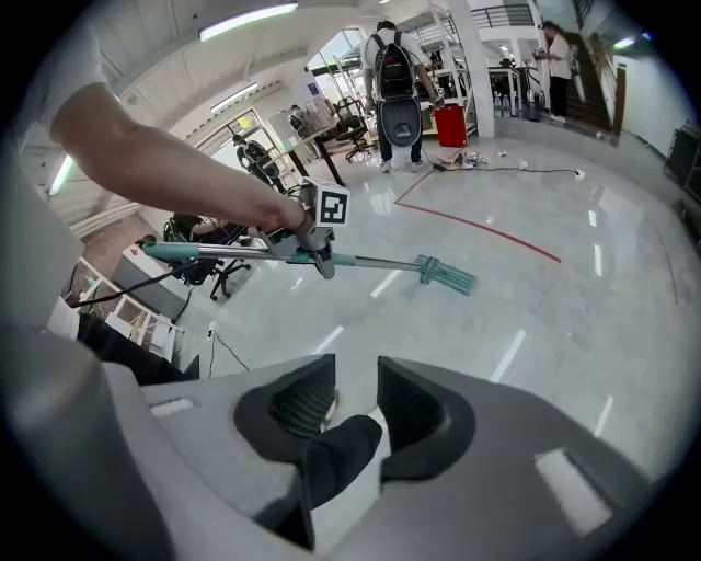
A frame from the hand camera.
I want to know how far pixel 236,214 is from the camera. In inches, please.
7.7 inches

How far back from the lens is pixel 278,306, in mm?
1112 millimetres

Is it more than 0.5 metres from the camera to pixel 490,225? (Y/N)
Y

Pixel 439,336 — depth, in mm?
609 millimetres

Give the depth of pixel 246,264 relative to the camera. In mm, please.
1608 millimetres

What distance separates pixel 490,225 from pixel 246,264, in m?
2.117 metres

